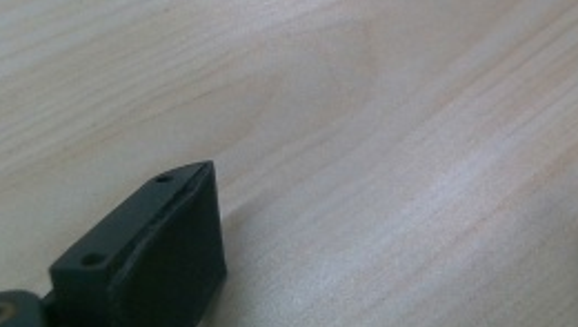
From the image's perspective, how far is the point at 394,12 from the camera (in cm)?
13.2

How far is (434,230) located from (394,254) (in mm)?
10

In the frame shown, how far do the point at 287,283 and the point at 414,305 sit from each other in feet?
0.09

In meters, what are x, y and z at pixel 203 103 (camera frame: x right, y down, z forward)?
(-0.021, -0.015, 0.125)

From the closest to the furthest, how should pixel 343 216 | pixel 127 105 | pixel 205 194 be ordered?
pixel 205 194, pixel 343 216, pixel 127 105

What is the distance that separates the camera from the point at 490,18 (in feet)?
0.42

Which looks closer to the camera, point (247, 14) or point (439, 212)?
point (439, 212)

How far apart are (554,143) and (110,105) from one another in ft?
0.36

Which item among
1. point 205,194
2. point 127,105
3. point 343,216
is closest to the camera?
point 205,194

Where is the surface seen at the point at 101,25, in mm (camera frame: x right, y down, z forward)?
(-51, -39, 142)

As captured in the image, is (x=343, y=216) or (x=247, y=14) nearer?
(x=343, y=216)

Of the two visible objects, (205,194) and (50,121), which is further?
(50,121)

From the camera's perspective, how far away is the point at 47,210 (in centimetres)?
11.6

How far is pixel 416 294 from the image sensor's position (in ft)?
0.31

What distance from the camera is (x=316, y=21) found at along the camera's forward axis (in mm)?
134

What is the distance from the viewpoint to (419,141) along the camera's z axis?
112 millimetres

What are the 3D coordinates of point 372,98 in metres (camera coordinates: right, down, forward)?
(0.021, -0.016, 0.119)

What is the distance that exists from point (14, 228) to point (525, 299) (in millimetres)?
110

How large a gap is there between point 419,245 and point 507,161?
0.03m

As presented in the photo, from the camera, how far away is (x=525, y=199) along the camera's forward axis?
101mm

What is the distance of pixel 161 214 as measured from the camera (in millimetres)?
74

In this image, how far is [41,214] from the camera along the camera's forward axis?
0.379 ft

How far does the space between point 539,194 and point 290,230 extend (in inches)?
2.21
